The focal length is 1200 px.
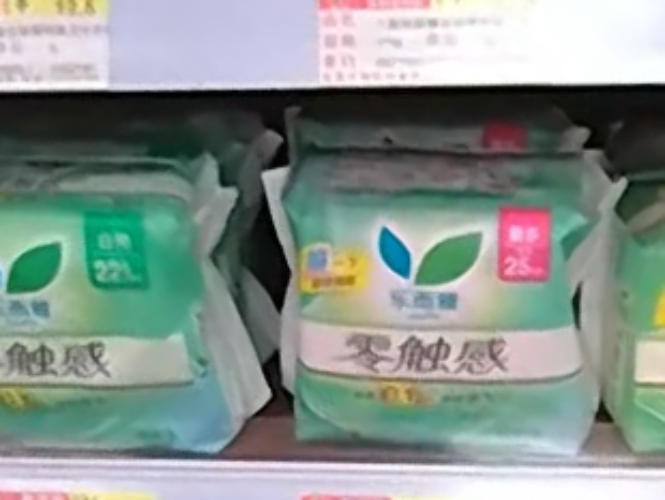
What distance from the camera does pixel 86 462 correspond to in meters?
0.428

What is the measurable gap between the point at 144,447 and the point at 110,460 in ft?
0.043

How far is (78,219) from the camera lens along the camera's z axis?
0.388 meters

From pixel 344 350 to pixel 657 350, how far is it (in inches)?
4.12

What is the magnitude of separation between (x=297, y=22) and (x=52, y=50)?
0.245ft

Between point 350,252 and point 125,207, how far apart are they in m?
0.074

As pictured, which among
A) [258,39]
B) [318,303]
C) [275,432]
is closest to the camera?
[258,39]

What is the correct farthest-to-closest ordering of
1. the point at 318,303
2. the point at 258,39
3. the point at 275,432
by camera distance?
1. the point at 275,432
2. the point at 318,303
3. the point at 258,39

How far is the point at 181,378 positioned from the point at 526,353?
0.117 m

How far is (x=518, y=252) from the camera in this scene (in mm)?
370

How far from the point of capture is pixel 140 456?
427 mm

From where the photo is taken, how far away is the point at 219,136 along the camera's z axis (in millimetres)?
458

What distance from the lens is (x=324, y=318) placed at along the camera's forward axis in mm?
400

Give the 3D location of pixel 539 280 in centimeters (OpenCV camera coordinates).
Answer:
(6.5, 0.9, 37.6)

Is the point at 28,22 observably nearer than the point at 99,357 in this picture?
Yes

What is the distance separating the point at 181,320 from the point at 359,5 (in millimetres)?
124

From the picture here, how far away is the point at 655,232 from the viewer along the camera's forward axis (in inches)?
15.68

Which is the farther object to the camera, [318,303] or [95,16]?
[318,303]

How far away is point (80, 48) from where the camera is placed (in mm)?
356

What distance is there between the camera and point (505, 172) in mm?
397

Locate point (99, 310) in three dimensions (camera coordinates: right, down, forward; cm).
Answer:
(-7.7, 2.0, 39.8)

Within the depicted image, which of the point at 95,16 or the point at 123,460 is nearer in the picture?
the point at 95,16

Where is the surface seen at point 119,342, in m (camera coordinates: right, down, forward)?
(-0.072, 0.031, 0.403)
